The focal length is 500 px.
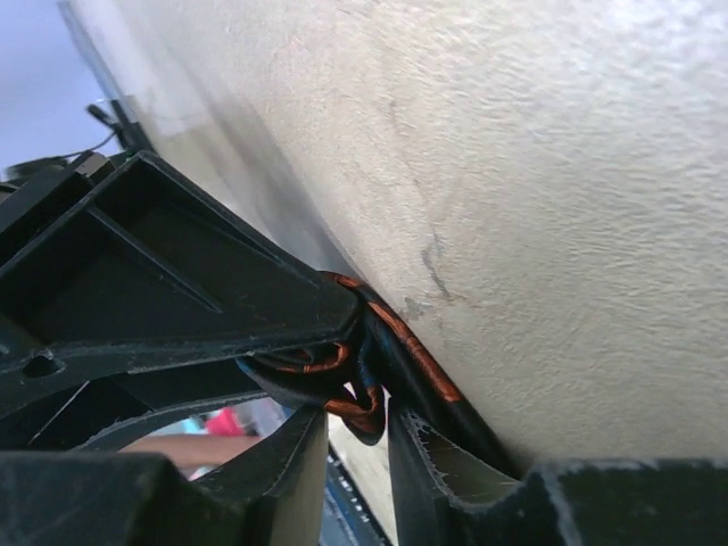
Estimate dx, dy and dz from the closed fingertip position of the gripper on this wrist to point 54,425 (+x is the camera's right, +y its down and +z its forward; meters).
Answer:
(-0.094, 0.010, 0.007)

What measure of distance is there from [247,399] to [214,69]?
120 millimetres

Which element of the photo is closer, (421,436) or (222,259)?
(421,436)

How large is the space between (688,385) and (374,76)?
0.071 metres

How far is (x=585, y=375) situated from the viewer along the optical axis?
0.078 m

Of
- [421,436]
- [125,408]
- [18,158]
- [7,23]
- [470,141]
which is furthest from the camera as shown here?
[18,158]

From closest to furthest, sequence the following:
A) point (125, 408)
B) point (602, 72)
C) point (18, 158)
1. point (602, 72)
2. point (125, 408)
3. point (18, 158)

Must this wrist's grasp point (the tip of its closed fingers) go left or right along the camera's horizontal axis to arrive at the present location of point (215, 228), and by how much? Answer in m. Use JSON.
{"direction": "left", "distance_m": 0.041}

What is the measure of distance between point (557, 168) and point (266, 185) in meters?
0.142

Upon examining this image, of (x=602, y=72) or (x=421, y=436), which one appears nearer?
(x=602, y=72)

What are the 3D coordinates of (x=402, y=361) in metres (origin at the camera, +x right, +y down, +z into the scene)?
(0.010, 0.023, 0.129)

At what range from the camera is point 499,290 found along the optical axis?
0.289ft

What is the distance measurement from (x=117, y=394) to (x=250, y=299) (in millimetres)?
64

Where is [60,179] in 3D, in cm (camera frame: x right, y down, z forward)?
(-9.0, -2.8, 14.6)

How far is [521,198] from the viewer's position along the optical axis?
0.073 m

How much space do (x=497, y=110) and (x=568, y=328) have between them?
35 mm

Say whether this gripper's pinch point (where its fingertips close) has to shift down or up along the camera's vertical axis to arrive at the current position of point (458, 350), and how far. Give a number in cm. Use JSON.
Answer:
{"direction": "up", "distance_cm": 2.0}

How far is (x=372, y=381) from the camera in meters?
0.141

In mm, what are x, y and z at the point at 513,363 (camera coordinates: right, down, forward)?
(29, 17, 94)

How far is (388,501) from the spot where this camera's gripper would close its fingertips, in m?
0.137

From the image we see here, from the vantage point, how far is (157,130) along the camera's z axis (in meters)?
0.415

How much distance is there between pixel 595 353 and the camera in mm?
73

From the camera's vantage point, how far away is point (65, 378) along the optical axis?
123mm

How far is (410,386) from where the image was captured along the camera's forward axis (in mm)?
128

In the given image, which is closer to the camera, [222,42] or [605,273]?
[605,273]

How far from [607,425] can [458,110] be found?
0.055m

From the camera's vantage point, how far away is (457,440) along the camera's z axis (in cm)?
11.8
